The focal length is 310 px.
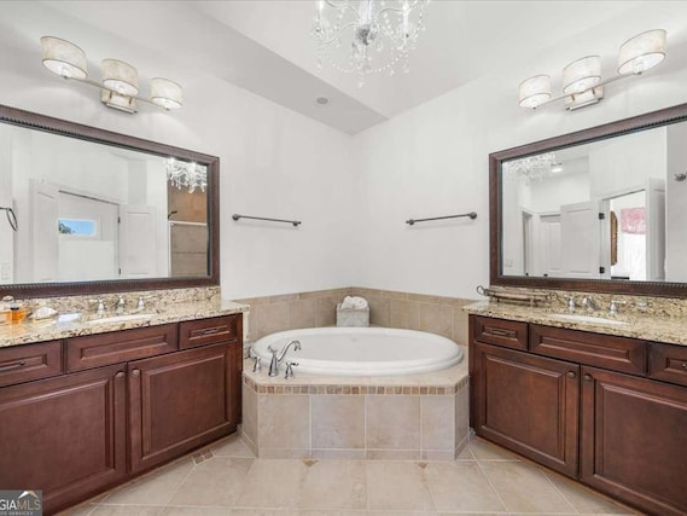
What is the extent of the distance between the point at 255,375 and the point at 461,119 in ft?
8.31

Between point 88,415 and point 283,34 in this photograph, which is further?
point 283,34

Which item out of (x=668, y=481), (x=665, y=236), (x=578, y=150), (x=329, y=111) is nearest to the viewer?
(x=668, y=481)

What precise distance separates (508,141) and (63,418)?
315cm

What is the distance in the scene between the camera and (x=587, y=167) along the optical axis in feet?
6.49

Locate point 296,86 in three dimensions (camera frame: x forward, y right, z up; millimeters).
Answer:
(2530, -379, 1397)

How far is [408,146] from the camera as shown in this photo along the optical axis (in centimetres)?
294

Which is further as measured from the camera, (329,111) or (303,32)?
(329,111)

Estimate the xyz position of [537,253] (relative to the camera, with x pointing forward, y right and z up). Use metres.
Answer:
(2.17, 1.39, 0.04)

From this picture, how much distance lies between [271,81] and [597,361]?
2834mm

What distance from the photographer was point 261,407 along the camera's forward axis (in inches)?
73.7

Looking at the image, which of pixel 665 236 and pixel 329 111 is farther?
pixel 329 111

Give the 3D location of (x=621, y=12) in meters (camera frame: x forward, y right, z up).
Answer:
(1.80, 1.66, 1.46)

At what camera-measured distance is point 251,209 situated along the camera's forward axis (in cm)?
269

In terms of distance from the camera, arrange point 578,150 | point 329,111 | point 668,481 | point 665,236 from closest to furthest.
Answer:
1. point 668,481
2. point 665,236
3. point 578,150
4. point 329,111

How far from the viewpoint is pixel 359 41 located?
57.5 inches

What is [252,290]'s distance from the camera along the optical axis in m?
2.68

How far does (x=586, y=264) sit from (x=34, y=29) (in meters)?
3.55

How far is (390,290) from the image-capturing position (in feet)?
10.1

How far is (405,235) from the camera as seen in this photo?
9.77 ft

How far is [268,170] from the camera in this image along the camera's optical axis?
2.79 metres

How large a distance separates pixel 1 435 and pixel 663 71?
3.69 meters

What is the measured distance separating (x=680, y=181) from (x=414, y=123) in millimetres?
1896
